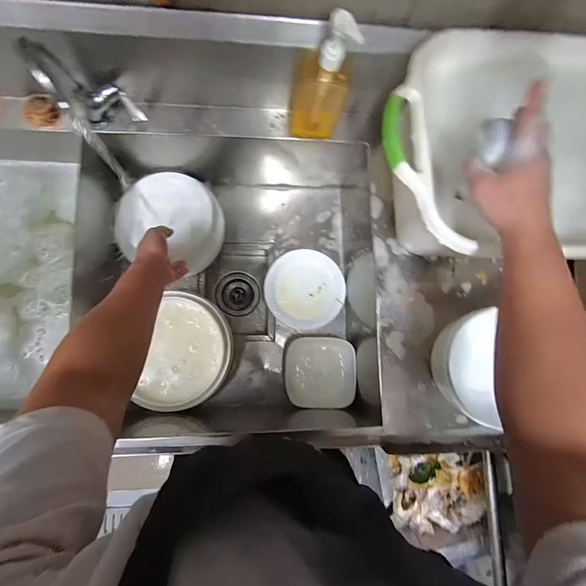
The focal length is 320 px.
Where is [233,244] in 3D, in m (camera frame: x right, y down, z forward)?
(-0.159, -0.128, 0.846)

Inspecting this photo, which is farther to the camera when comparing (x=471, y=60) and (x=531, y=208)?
(x=471, y=60)

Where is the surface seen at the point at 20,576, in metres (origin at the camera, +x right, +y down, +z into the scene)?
(-0.138, 0.144, 0.158)

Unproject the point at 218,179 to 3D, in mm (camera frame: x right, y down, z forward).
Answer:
(-182, -274, 771)

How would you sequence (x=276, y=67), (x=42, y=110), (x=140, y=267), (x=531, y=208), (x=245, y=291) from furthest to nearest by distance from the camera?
(x=245, y=291), (x=276, y=67), (x=42, y=110), (x=140, y=267), (x=531, y=208)

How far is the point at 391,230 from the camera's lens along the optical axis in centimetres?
61.8

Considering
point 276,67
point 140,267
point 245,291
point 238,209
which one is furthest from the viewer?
point 245,291

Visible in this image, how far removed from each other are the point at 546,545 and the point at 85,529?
0.35m

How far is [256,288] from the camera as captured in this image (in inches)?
33.81

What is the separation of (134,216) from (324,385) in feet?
1.84

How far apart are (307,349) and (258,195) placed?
0.41m

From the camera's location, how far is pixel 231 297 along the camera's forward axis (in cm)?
89.5

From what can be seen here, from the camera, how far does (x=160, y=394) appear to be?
0.68m

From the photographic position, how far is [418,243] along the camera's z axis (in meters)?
0.62

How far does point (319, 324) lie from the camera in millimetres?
778

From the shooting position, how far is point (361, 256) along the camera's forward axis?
0.76 m

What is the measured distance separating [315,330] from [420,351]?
0.820ft

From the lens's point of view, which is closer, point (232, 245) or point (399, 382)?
point (399, 382)

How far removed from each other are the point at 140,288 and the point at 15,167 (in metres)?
0.50

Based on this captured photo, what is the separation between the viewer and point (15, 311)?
62.4 centimetres

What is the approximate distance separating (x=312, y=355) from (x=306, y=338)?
4.0 cm

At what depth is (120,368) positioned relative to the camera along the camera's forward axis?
14.75 inches

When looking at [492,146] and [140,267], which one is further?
[140,267]
